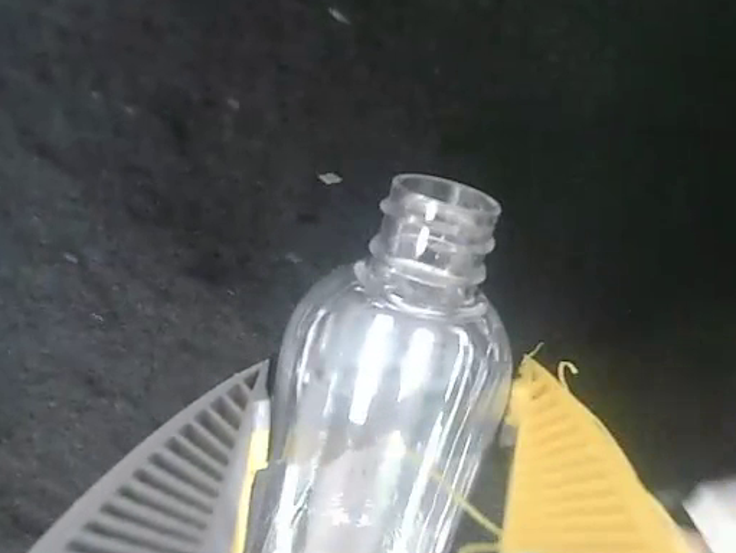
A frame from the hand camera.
(1) From this vantage point, how far off is the black tabletop at <88, 126> in cm? Just the number.
Solution: 12.8
(2) I need to know: is point <251, 290> nearer the camera than point <637, 33> is?
Solution: No
(3) Is the distance from the camera to point <51, 454> smaller than the distance from the camera to point <261, 244>?
Solution: No
(4) Does point <602, 245> fall at a range of less than 30 centimeters from the camera?
Solution: Yes
